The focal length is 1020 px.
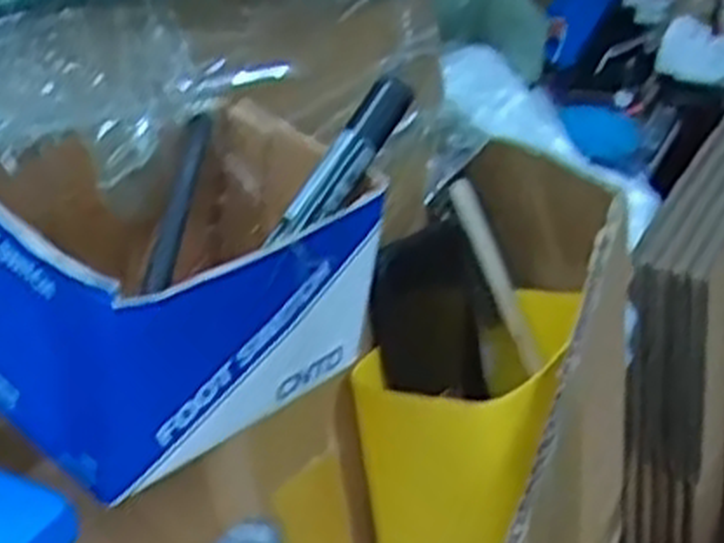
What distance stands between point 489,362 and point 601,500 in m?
0.098

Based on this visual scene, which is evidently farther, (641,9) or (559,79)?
(559,79)

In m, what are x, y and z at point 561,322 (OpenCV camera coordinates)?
(0.115, 0.030, 0.589)

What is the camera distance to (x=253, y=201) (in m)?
0.387

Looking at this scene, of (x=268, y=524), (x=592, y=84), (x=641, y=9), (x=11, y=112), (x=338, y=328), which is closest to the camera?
(x=11, y=112)

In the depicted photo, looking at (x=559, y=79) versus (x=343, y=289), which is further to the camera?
(x=559, y=79)

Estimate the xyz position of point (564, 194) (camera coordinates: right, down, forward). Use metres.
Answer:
(0.112, -0.043, 0.567)

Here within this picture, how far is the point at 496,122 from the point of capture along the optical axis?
1046mm

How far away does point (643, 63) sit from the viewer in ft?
4.034

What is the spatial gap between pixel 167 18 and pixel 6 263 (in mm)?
131

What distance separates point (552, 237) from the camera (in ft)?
1.931

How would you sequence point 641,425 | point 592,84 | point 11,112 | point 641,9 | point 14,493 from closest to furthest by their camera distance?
point 14,493 → point 11,112 → point 641,425 → point 641,9 → point 592,84

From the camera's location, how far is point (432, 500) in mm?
491

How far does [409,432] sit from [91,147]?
213 millimetres

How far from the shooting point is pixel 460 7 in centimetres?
103.0

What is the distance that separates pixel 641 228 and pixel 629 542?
0.264m

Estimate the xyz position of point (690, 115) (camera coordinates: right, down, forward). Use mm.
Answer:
(449, -213, 1405)

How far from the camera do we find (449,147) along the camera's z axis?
0.581 meters

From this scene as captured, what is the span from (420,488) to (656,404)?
377 millimetres

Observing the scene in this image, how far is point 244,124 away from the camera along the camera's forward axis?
1.235 feet

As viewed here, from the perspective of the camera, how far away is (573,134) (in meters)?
1.064

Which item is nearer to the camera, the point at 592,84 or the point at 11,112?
the point at 11,112

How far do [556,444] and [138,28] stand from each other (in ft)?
0.820
